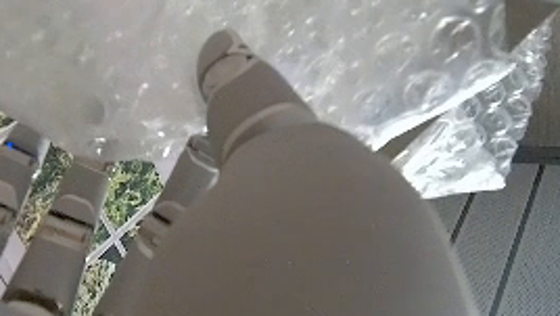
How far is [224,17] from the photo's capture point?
0.142 metres

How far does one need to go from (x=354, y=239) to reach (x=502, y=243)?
1953 millimetres

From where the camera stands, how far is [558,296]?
5.377 feet

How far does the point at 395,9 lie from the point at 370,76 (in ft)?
0.060

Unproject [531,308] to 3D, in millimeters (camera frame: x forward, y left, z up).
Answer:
(1627, -769, -451)

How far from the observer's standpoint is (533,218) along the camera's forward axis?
1894 mm

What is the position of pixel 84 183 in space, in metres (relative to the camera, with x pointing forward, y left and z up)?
(0.134, 0.060, -0.007)

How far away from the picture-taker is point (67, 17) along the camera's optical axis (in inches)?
5.17

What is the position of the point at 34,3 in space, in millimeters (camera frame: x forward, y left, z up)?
(129, 72, 42)

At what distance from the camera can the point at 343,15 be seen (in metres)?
0.152

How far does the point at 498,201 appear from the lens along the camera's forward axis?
6.519ft

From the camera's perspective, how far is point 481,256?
1.814 meters

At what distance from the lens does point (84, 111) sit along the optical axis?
5.48 inches

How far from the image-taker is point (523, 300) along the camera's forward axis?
1.649 meters

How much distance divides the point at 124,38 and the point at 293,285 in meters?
0.104
